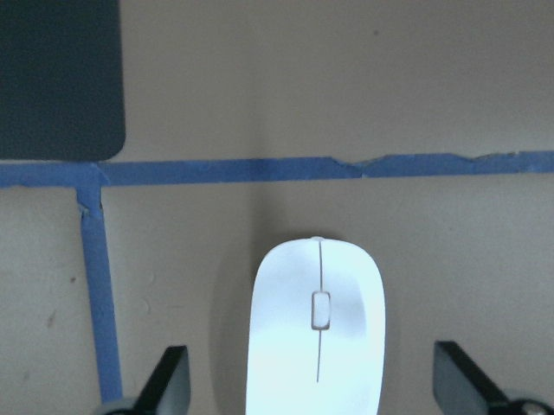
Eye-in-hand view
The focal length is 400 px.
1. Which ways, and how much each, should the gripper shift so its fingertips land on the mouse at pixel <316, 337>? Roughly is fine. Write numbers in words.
four millimetres to the right, four millimetres up and four millimetres forward
